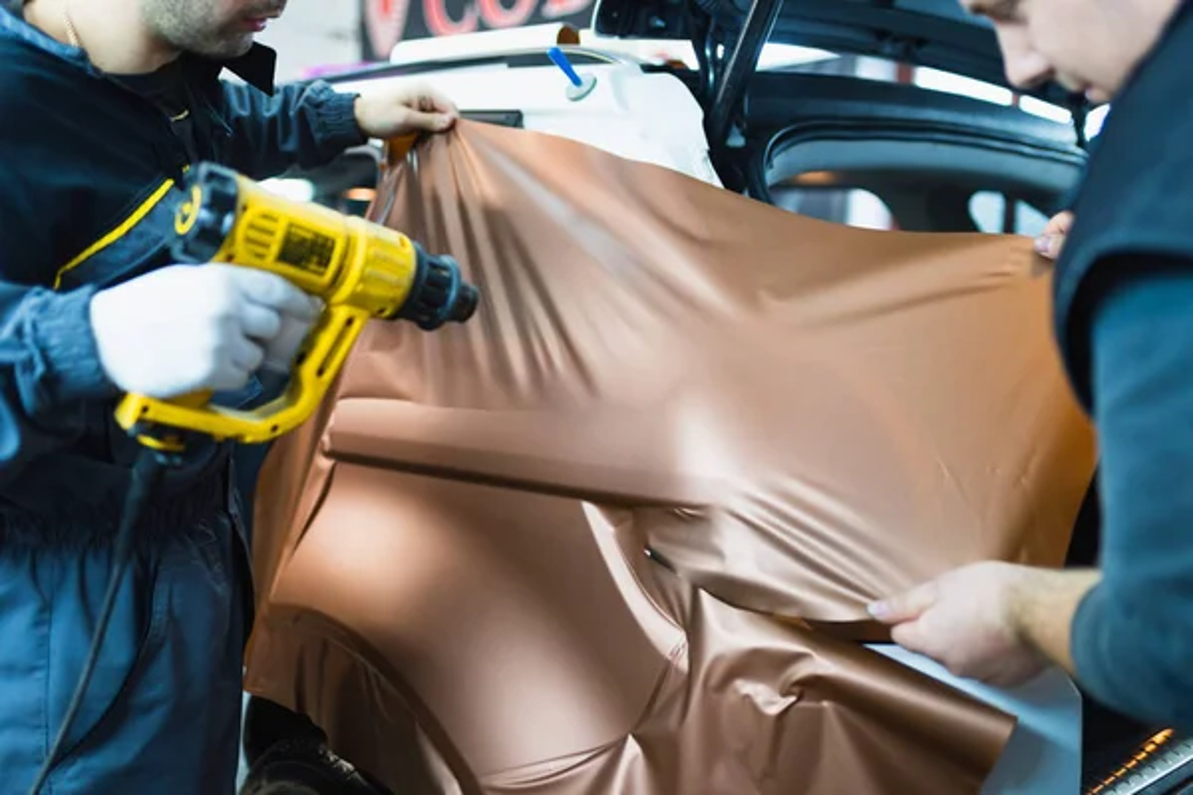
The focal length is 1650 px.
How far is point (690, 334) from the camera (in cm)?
123.9
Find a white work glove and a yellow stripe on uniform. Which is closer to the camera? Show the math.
White work glove: at (197, 328), depth ≈ 102.7 cm
Yellow stripe on uniform: at (116, 231), depth ≈ 117.5 cm
Compare the depths: 102.7 < 117.5
Answer: white work glove
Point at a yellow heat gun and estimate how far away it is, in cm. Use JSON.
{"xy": [311, 267], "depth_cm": 109.8}
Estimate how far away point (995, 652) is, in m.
0.997
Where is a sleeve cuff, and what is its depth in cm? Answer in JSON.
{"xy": [70, 350], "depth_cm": 104.4}
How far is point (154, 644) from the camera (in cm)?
122.4
